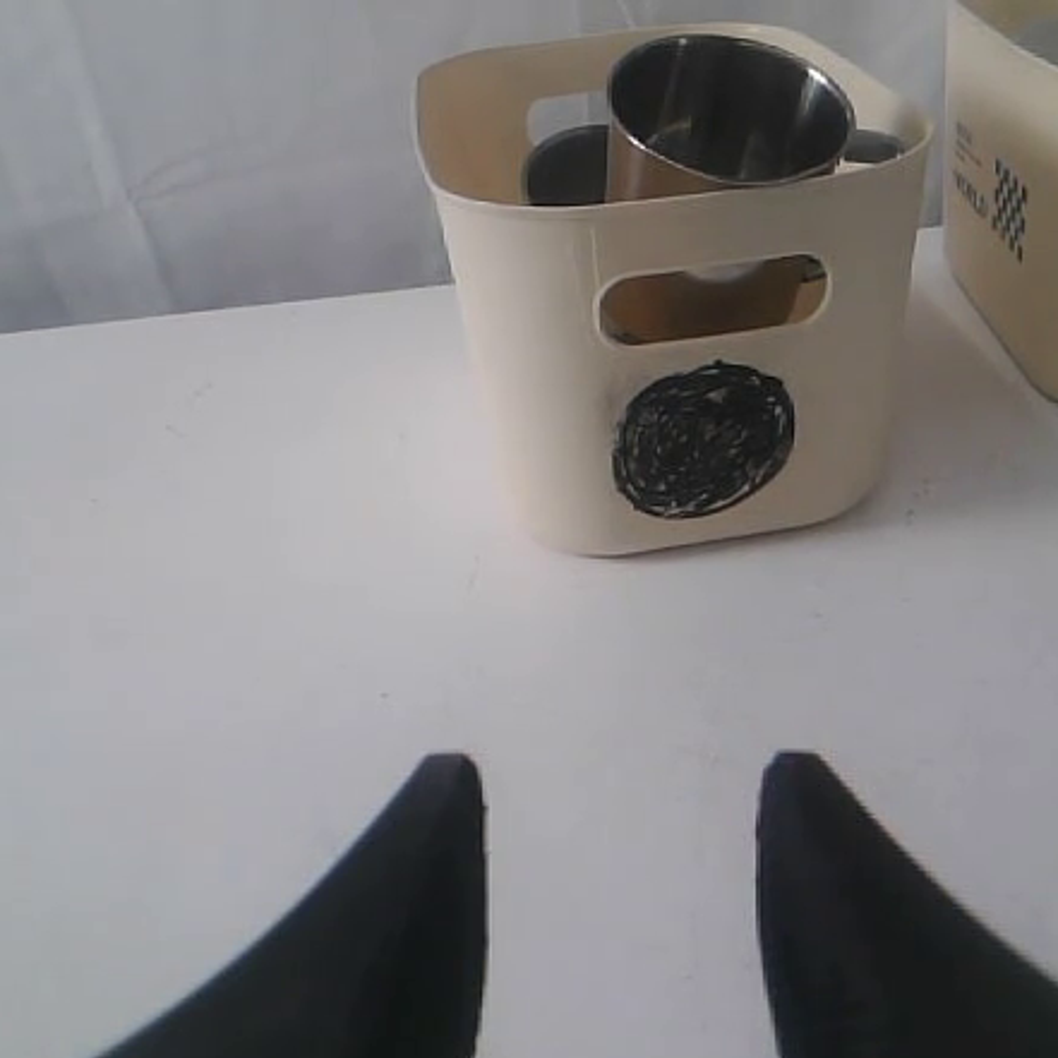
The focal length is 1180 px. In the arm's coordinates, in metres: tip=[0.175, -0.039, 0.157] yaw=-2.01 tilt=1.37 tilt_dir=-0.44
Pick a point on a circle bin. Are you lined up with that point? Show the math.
Circle bin: at (680, 315)
Going straight down, the gripper lands: below the picture
Gap right in the picture ≈ 0.027 m
Gap up in the picture ≈ 0.351 m
Picture right, in the arm's axes = (cos(yaw), sin(yaw)) = (cos(-2.01), sin(-2.01)) = (-0.425, -0.905)
Picture up, in the arm's axes = (-sin(yaw), cos(yaw)) = (0.905, -0.425)
Move = gap right × picture right + gap up × picture up = 0.027 × (-0.425, -0.905) + 0.351 × (0.905, -0.425) = (0.306, -0.174) m
Goal = tip + move = (0.175, -0.039) + (0.306, -0.174) = (0.481, -0.213) m
Distance to move = √(0.306² + (-0.174)²) = 0.352 m
Lined up (within 0.02 m)? 0.352 ≥ 0.02, so no
